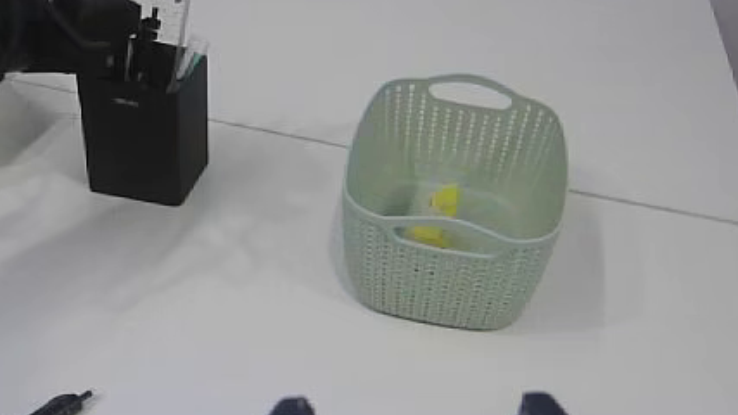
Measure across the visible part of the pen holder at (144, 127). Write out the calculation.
Physical span ≈ 9.2 cm
Edges: (84, 125), (207, 123)
Span in the image = sqrt((207 - 84)^2 + (125 - 123)^2) = 123 px
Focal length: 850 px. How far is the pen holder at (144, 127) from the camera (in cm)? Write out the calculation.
Depth = focal length * physical span / span in the image = 850 * 9.2 / 123 = 63.6 cm
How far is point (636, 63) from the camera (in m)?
0.993
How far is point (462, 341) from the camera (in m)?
0.591
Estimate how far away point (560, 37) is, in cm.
102.5
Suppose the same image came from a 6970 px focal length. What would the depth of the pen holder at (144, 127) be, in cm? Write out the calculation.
Depth = focal length * physical span / span in the image = 6970 * 9.2 / 123 = 521.3 cm
